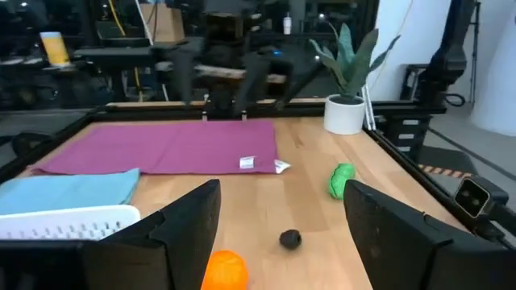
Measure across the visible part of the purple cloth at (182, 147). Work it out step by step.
Real size ~ 45.8 cm
Endpoints: (62, 150), (275, 146)
Apparent size = sqrt((275 - 62)**2 + (150 - 146)**2) = 213 px
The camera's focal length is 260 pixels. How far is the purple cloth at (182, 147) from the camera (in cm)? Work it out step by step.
Depth = focal length * real size / apparent size = 260 * 45.8 / 213 = 55.9 cm
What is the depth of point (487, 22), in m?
2.880
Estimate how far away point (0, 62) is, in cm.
173.1
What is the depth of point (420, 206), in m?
0.392
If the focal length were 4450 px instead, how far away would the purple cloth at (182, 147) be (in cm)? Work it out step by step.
Depth = focal length * real size / apparent size = 4450 * 45.8 / 213 = 956.9 cm
